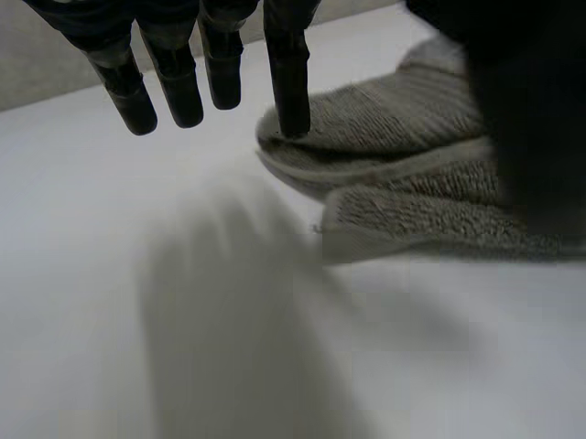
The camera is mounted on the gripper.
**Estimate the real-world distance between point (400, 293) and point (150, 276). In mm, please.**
135

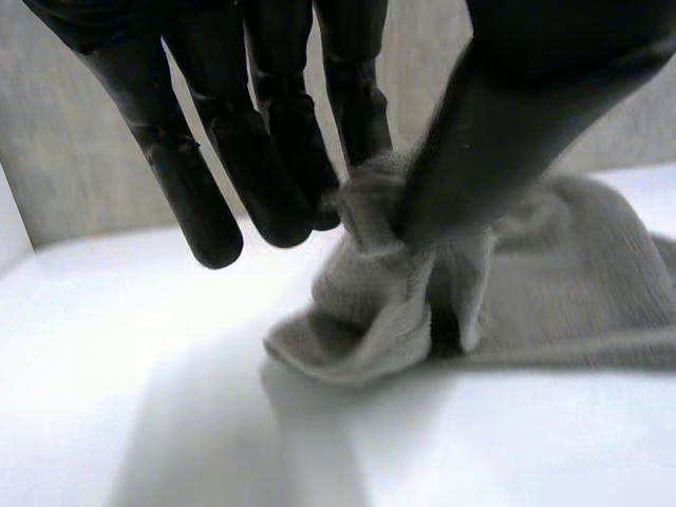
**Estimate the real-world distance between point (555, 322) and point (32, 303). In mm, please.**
476

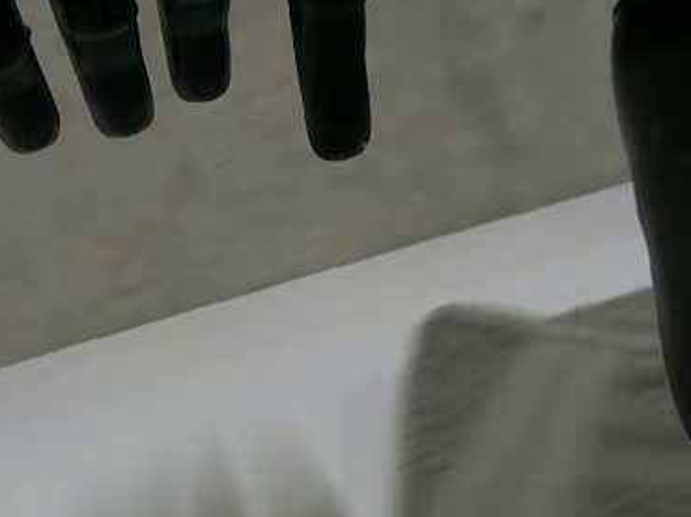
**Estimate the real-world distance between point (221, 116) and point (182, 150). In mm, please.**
38

